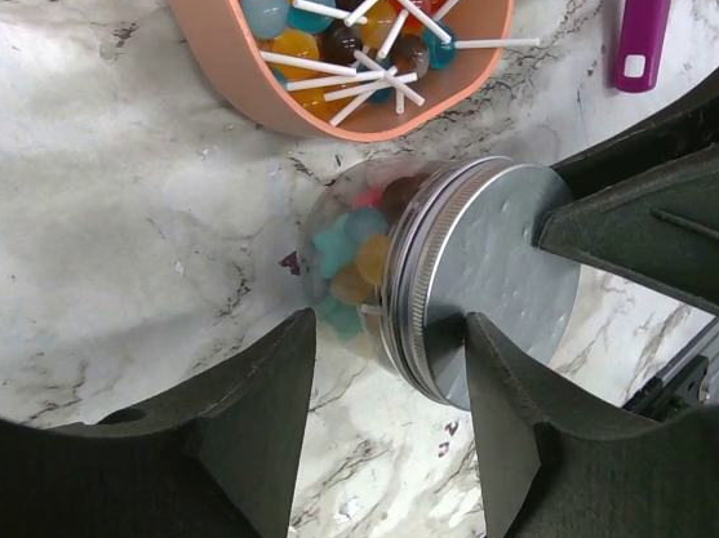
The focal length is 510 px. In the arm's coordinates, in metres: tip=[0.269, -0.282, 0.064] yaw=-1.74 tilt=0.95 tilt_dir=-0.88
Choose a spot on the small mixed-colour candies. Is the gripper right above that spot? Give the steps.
Small mixed-colour candies: at (355, 256)
Going straight down, the gripper lands at: (389, 324)
Offset right in the image ≈ 0.002 m
Offset up in the image ≈ 0.018 m
Image right, in the arm's axes = (cos(yaw), sin(yaw)) = (cos(-1.74), sin(-1.74)) = (-0.168, -0.986)
Image up, in the arm's axes = (-sin(yaw), cos(yaw)) = (0.986, -0.168)
Move = offset right × image right + offset up × image up = 0.002 × (-0.168, -0.986) + 0.018 × (0.986, -0.168) = (0.017, -0.005) m
Goal = tip + move = (0.269, -0.282) + (0.017, -0.005) = (0.286, -0.287) m
Length of the move = √(0.017² + (-0.005)²) = 0.018 m
Lined up (within 0.02 m)? 0.018 < 0.02, so yes
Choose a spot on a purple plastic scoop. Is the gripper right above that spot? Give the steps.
Purple plastic scoop: at (647, 8)
Going straight down, the gripper lands at: (389, 324)
Offset right in the image ≈ 0.203 m
Offset up in the image ≈ 0.127 m
Image right, in the arm's axes = (cos(yaw), sin(yaw)) = (cos(-1.74), sin(-1.74)) = (-0.168, -0.986)
Image up, in the arm's axes = (-sin(yaw), cos(yaw)) = (0.986, -0.168)
Move = offset right × image right + offset up × image up = 0.203 × (-0.168, -0.986) + 0.127 × (0.986, -0.168) = (0.091, -0.221) m
Goal = tip + move = (0.269, -0.282) + (0.091, -0.221) = (0.360, -0.503) m
Length of the move = √(0.091² + (-0.221)²) = 0.239 m
Lined up (within 0.02 m)? 0.239 ≥ 0.02, so no
